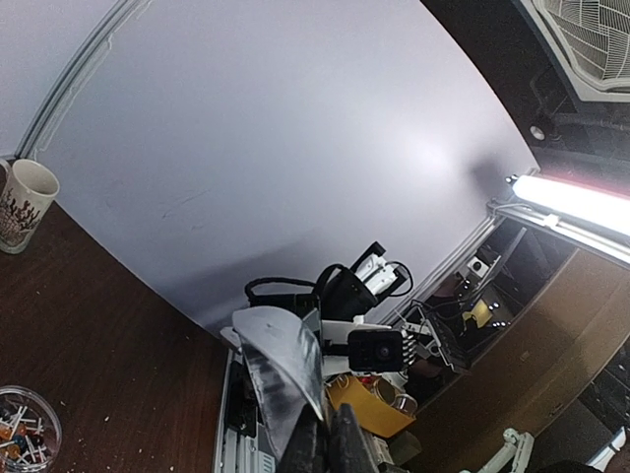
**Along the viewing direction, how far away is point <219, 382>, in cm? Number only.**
62.1

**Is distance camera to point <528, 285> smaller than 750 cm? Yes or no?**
yes

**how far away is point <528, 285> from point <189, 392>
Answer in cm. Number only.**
449.1

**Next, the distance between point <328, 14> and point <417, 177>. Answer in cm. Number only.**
43.8

